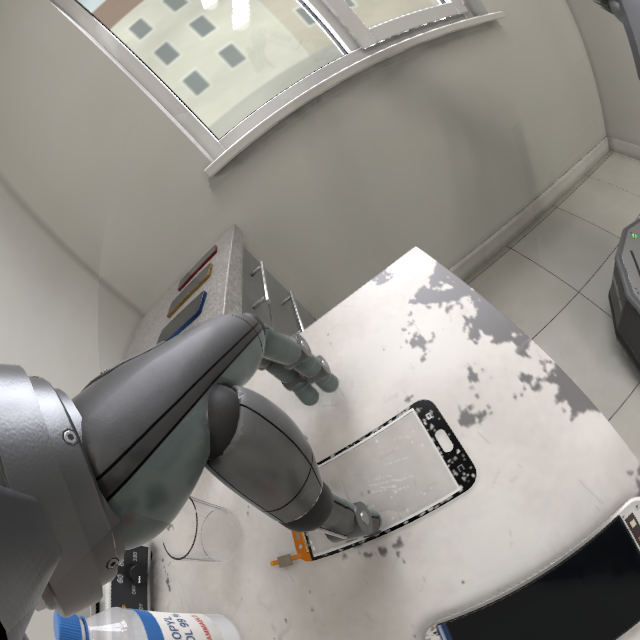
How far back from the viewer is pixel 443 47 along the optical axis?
58.4 centimetres

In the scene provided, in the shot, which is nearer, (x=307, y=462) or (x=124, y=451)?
(x=124, y=451)

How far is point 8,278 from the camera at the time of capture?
16.61 inches

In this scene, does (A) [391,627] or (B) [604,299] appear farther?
(B) [604,299]

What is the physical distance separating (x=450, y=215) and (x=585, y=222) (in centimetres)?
74.3

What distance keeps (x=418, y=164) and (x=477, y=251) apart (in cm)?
49.5

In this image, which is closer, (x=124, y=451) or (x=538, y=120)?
(x=124, y=451)

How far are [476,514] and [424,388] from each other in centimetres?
9.9

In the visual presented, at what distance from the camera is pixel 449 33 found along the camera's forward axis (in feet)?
1.797

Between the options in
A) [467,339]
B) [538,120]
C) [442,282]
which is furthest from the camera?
[538,120]

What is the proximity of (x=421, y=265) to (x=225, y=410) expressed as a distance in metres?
0.251

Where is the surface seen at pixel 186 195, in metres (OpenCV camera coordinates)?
(-0.404, -0.377, 0.735)

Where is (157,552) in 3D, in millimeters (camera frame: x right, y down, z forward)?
(-204, 293, 228)

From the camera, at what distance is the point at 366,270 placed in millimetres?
1038

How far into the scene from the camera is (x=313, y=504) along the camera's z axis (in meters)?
0.092

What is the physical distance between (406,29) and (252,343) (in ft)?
3.835

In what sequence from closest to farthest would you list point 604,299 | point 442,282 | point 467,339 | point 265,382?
1. point 467,339
2. point 442,282
3. point 265,382
4. point 604,299

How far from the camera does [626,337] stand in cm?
48.2

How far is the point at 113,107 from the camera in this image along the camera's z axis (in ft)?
1.651

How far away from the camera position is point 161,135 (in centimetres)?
60.8

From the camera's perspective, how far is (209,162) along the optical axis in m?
0.699

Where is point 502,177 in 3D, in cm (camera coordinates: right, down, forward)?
(77.5, -60.5, 92.2)

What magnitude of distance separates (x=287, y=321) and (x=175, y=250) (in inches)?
18.15
